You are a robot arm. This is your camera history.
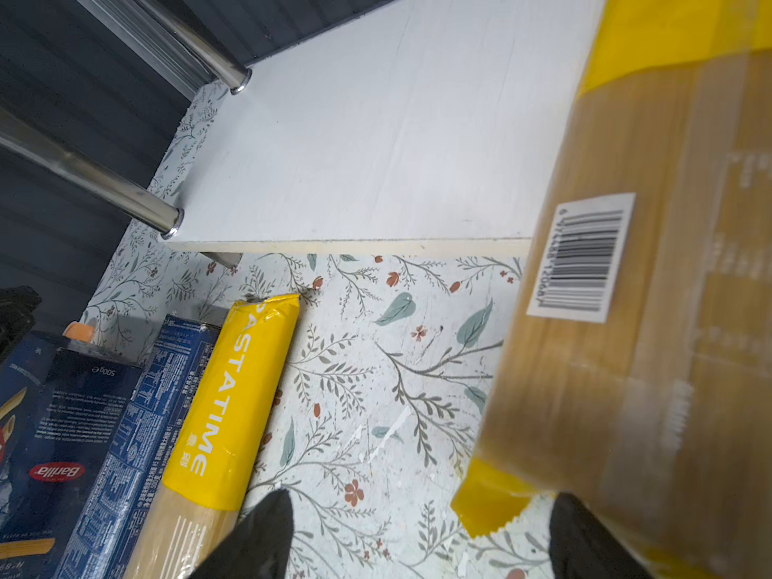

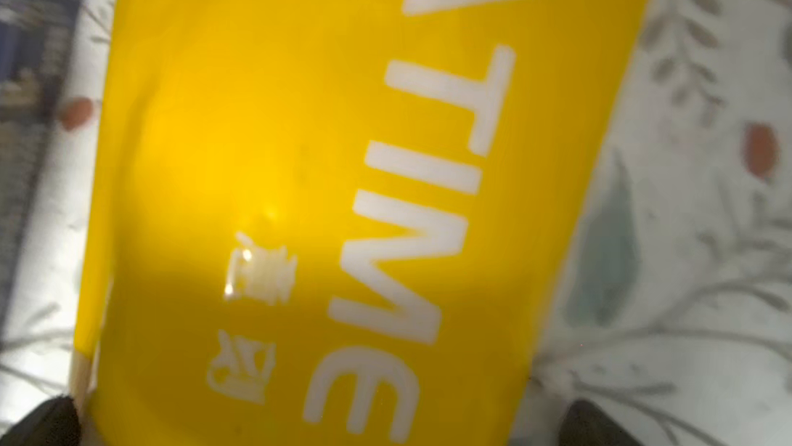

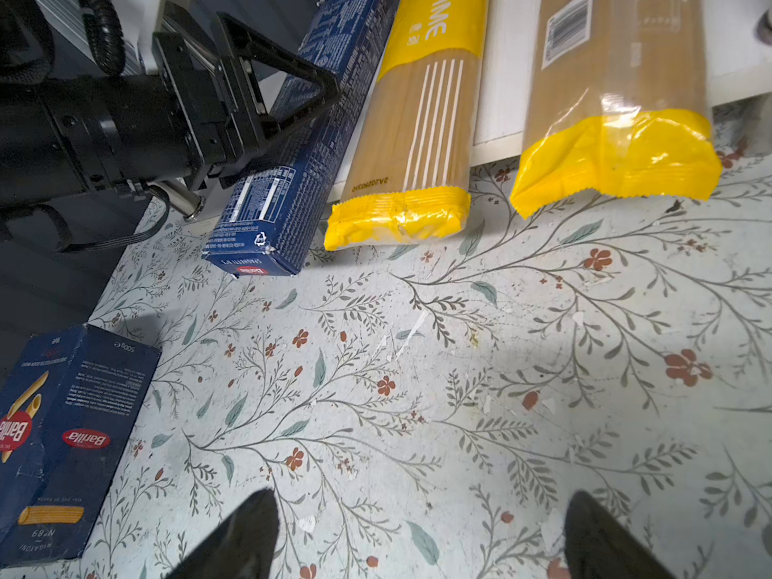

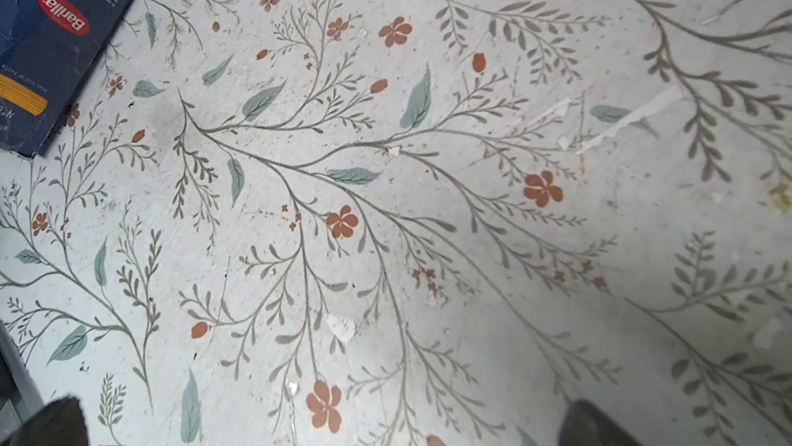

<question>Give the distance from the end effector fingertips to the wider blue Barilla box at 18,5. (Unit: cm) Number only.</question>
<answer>32.3</answer>
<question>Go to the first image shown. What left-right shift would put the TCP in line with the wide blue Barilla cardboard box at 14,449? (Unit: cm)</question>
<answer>35.0 to the left</answer>
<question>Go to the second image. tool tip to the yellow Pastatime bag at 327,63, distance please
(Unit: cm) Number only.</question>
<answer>7.0</answer>
